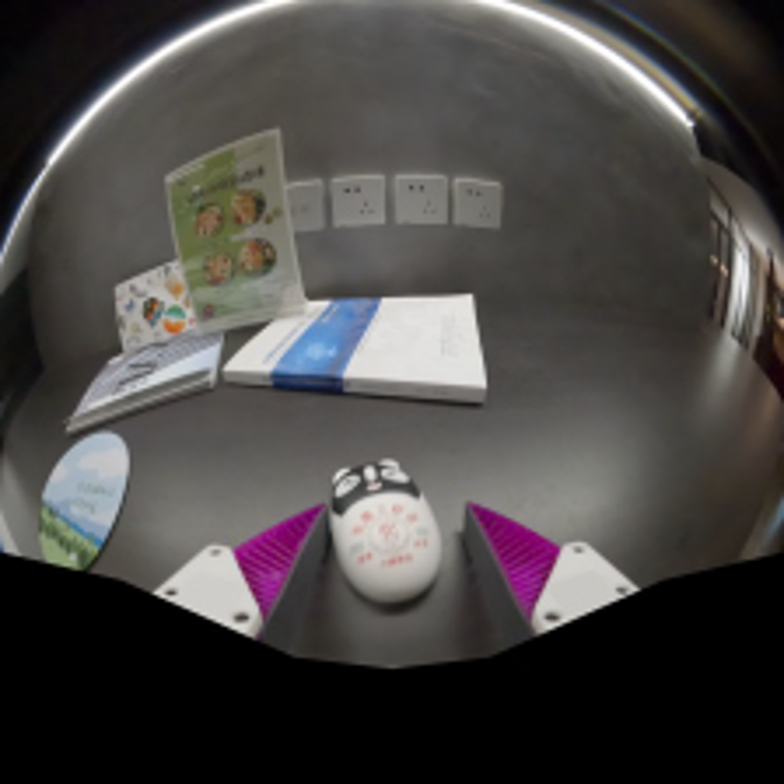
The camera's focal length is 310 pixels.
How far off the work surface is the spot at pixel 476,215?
16.7 cm.

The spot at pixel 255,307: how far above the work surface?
4.4 cm.

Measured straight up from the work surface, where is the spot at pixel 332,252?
10.5 cm.

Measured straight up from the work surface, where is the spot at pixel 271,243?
14.4 cm.

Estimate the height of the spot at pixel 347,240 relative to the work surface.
12.5 cm.

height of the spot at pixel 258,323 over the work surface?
1.6 cm.

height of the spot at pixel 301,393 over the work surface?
0.0 cm.

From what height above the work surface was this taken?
18.3 cm.

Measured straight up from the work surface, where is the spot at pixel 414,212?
16.9 cm.

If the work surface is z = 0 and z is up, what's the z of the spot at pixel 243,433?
0.0 cm.

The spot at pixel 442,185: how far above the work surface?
22.1 cm.

